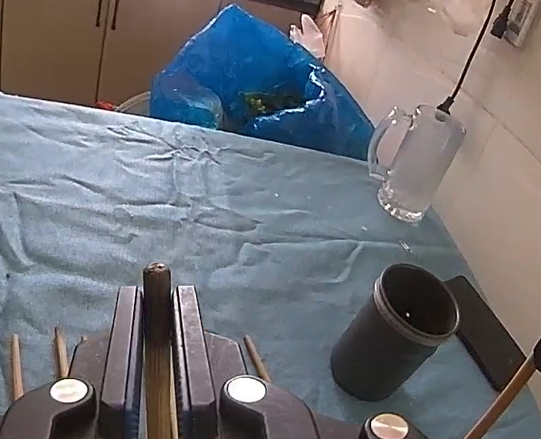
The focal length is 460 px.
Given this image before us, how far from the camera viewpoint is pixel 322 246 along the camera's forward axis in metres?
0.546

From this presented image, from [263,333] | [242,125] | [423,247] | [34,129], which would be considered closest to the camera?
[263,333]

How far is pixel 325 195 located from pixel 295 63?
405mm

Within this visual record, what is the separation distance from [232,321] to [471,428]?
0.271m

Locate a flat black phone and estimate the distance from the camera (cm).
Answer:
[487,339], 50.0 cm

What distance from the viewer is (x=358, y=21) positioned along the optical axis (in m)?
1.232

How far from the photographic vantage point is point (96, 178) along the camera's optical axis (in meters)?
0.500

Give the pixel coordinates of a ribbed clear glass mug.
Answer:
[416,158]

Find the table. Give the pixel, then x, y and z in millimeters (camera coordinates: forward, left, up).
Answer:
(87, 204), at (463, 194, 15)

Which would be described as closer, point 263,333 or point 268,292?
point 263,333

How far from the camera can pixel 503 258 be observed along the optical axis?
0.695m

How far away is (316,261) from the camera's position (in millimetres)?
519

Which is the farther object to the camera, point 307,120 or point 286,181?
point 307,120

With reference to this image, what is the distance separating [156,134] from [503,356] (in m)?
0.544

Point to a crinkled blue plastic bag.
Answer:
(251, 84)

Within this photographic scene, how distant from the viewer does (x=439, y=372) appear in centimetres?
44.7

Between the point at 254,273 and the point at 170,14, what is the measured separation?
1.225 meters

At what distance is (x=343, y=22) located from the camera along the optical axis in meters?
1.322

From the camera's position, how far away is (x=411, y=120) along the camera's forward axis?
0.613 metres

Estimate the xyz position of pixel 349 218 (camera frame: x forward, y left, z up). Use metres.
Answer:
(0.616, -0.107, 0.001)

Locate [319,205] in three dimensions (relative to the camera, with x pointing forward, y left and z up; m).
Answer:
(0.615, -0.066, 0.018)
